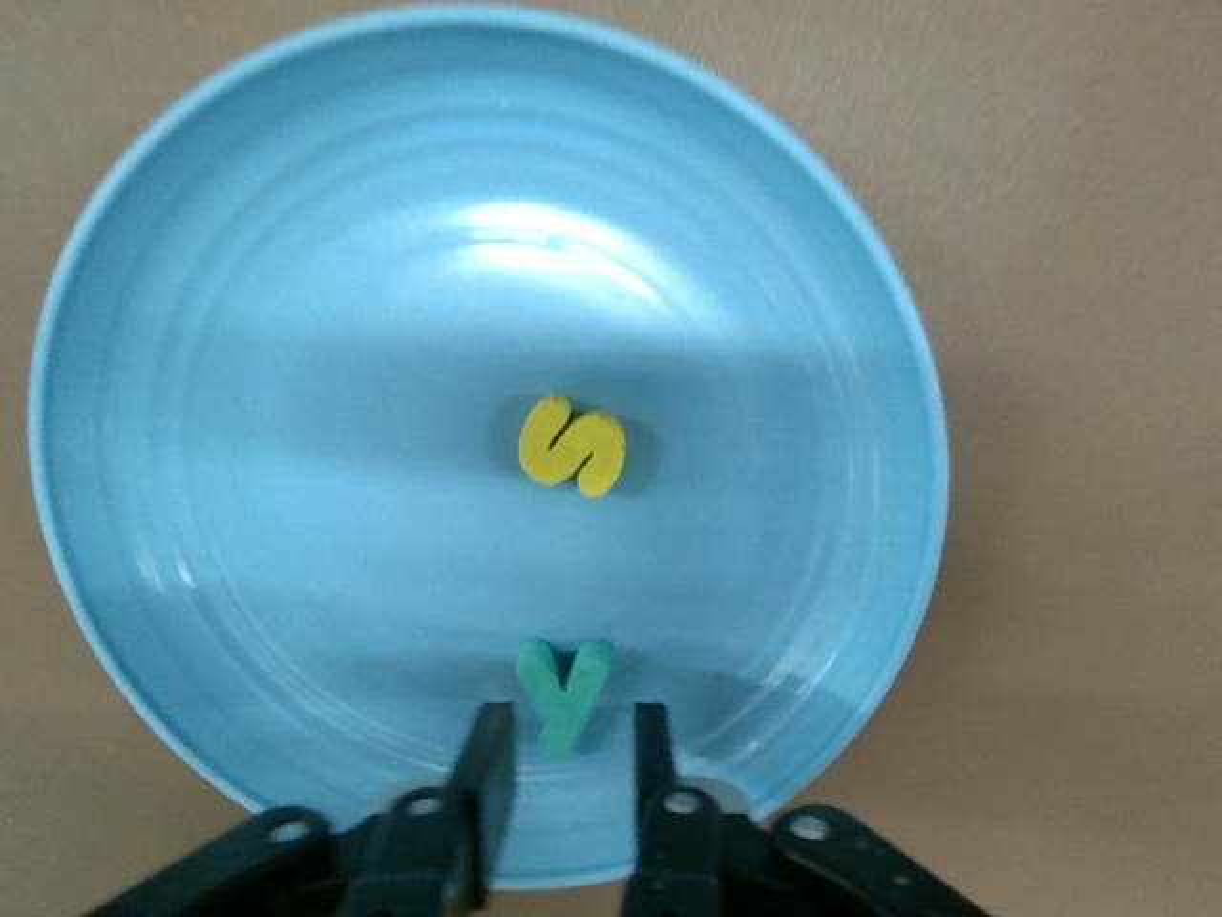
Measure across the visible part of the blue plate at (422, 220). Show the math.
True size ≈ 19.2 cm
Edge pixels: (48, 297), (932, 576)
Size in pixels = √((932 - 48)² + (576 - 297)²) = 927 px
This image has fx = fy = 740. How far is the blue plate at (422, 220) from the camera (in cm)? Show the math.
Distance = focal length × true size / size in pixels = 740 × 19.2 / 927 = 15.3 cm
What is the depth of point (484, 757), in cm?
13.6
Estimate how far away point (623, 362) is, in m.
0.169
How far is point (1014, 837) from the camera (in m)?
0.207
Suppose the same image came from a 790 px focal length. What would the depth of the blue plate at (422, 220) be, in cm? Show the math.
Distance = focal length × true size / size in pixels = 790 × 19.2 / 927 = 16.4 cm
